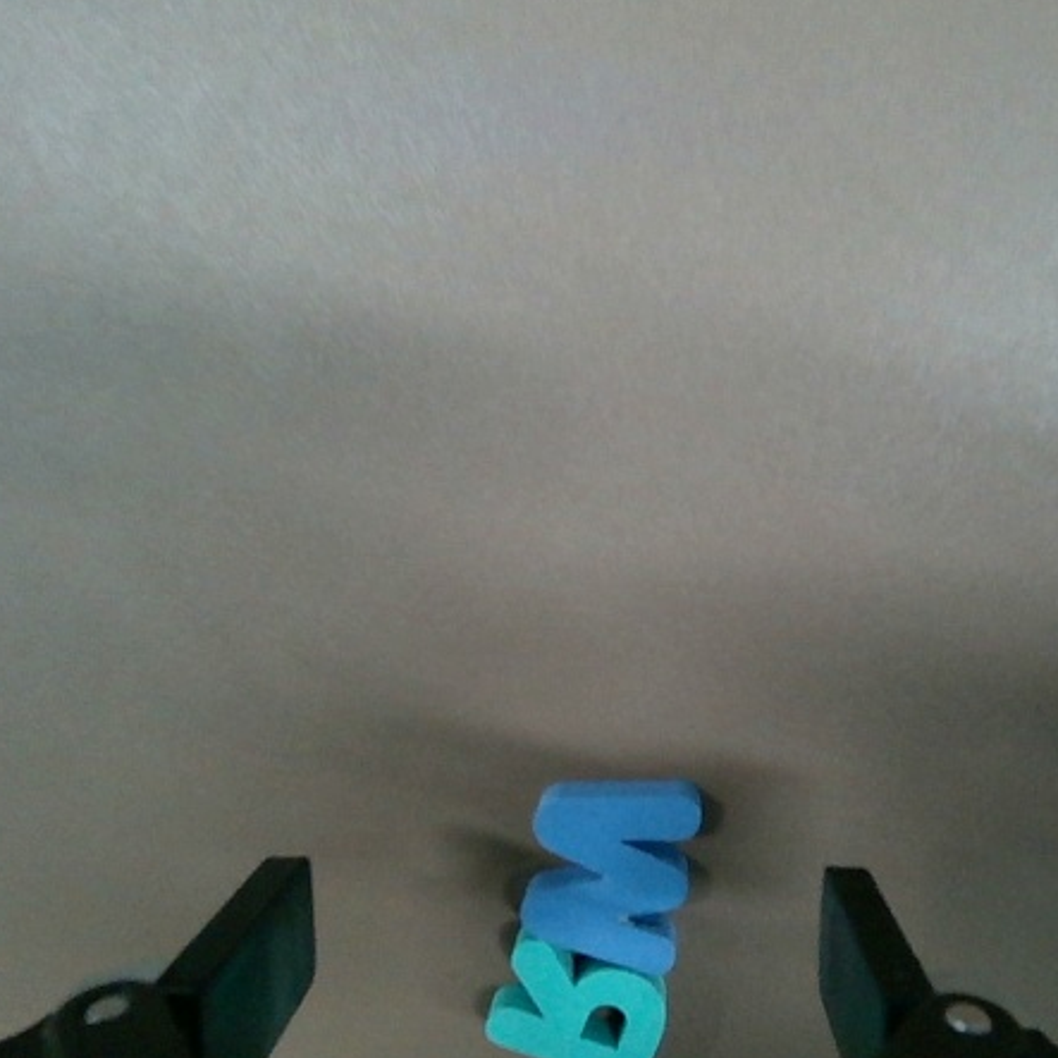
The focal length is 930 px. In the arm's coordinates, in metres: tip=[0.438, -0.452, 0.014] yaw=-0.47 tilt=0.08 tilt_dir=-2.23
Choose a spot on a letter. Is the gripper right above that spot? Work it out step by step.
Letter: pixel (588, 1020)
Spot straight below the gripper: (573, 875)
Gap right in the picture ≈ 0.002 m
Gap up in the picture ≈ -0.035 m
Picture right, in the arm's axes = (cos(yaw), sin(yaw)) = (cos(-0.47), sin(-0.47)) = (0.892, -0.453)
Picture up, in the arm's axes = (-sin(yaw), cos(yaw)) = (0.453, 0.892)
Move = gap right × picture right + gap up × picture up = 0.002 × (0.892, -0.453) + (-0.035) × (0.453, 0.892) = (-0.014, -0.032) m
New position = tip + move = (0.438, -0.452) + (-0.014, -0.032) = (0.424, -0.484) m
Distance to move = √((-0.014)² + (-0.032)²) = 0.035 m
Lined up (within 0.02 m)? 0.035 ≥ 0.02, so no
